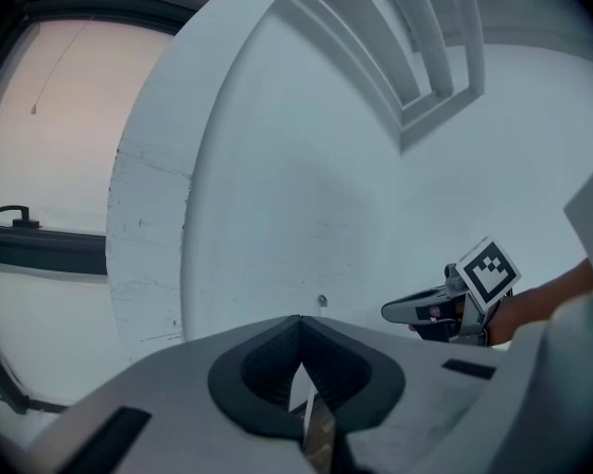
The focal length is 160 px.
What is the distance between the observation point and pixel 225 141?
0.245 metres

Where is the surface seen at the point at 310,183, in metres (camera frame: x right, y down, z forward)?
(0.034, -0.134, 0.392)

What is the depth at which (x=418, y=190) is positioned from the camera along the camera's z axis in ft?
2.366

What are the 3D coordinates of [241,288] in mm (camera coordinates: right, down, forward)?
(-118, 110, 323)

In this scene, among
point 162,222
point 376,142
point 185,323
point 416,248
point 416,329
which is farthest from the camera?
point 416,248

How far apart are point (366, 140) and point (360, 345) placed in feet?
2.184

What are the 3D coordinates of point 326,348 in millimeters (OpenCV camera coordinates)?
(16, 62, 77)

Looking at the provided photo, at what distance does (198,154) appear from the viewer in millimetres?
222

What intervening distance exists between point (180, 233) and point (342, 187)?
0.437m

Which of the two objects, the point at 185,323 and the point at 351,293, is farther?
the point at 351,293

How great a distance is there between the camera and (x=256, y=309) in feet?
1.165

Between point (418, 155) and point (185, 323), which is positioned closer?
point (185, 323)

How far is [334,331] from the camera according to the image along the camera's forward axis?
85 mm

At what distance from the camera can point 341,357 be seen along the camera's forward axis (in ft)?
0.221

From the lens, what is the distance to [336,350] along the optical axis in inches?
2.78

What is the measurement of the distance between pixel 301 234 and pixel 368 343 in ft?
1.125

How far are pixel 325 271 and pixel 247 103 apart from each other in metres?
0.482

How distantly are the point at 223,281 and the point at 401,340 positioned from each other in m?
0.305

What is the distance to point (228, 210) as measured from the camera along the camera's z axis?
27.8 cm

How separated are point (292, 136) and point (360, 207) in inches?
14.17

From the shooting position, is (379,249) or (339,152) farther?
(379,249)

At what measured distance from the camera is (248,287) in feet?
1.096

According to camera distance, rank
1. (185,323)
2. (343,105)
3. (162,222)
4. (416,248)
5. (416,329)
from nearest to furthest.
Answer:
1. (162,222)
2. (416,329)
3. (185,323)
4. (343,105)
5. (416,248)
